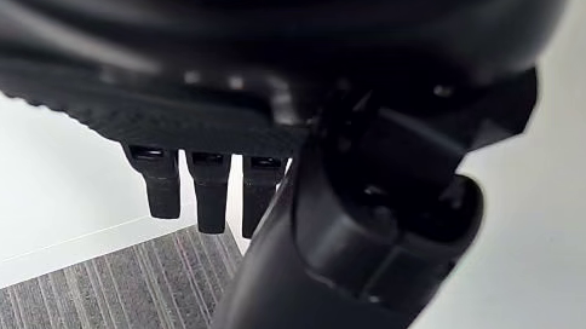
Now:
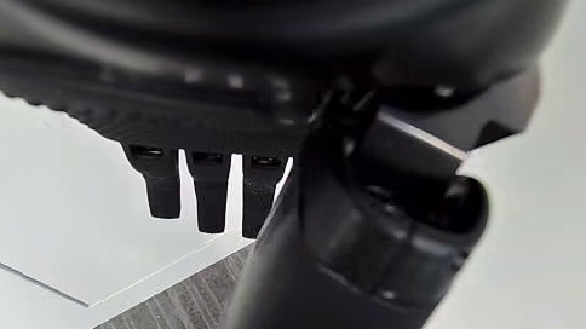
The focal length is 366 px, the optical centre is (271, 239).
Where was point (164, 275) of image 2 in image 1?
[58, 253]
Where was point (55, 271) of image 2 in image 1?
out of view
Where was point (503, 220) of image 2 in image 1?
hidden
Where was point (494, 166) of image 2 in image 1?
hidden
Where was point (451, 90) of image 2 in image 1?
on the gripper
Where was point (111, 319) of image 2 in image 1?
out of view
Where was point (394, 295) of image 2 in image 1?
on the gripper
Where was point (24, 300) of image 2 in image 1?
out of view
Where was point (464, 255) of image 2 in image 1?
on the gripper
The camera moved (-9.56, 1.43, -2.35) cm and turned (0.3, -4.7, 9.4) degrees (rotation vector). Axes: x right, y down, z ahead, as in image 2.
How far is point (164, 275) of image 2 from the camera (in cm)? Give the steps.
Same point in image 1: (58, 253)
Lens distortion: small
Without the rotation = (58, 253) rotated by (-0.3, 4.7, -9.4) degrees = (101, 285)
Shift in x = 101 - 164 = -63 px
Pixels from centre = 101 - 271 = -170 px
Depth = (focal length * move right - pixels from centre * move ahead) / shift = (366 * (-9.56) - (-170) * (-2.35)) / (-63) = (-3498.96 - 399.5) / (-63) = -3898.46 / (-63) = 61.9 cm
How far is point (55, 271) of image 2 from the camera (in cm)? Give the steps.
Same point in image 1: out of view, so can't triangulate
Depth by eye ~ 44.0 cm
